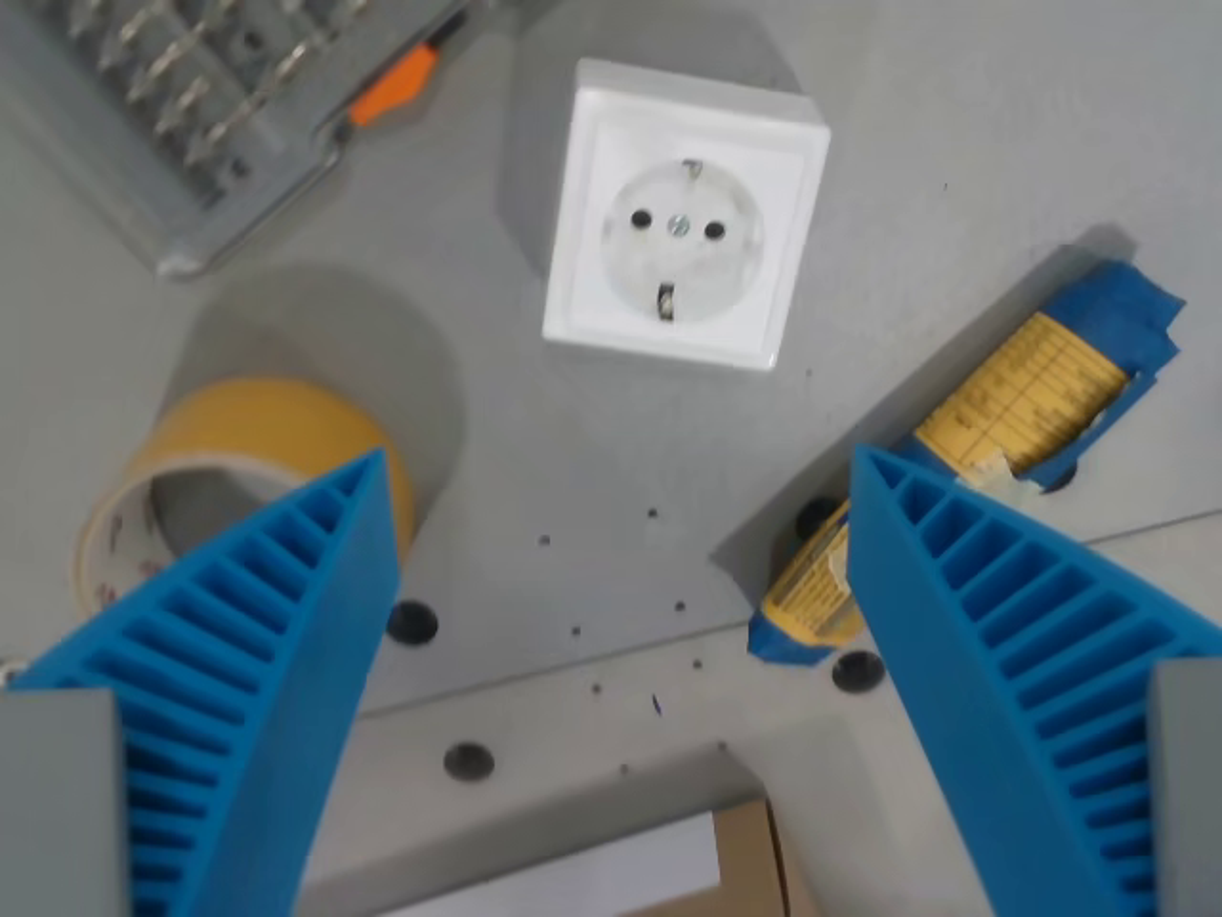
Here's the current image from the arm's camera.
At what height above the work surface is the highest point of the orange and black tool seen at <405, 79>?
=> It reaches 2.0 cm.
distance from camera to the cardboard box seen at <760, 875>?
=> That's 38.6 cm.
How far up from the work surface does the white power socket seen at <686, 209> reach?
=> Its top is 5.0 cm up.
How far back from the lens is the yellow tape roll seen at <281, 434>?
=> That's 31.7 cm.
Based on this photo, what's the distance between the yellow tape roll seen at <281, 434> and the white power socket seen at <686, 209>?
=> About 12.6 cm apart.
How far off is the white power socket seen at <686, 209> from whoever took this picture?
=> I'd estimate 29.3 cm.
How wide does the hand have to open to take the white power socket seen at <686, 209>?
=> I'd estimate 6.0 cm.
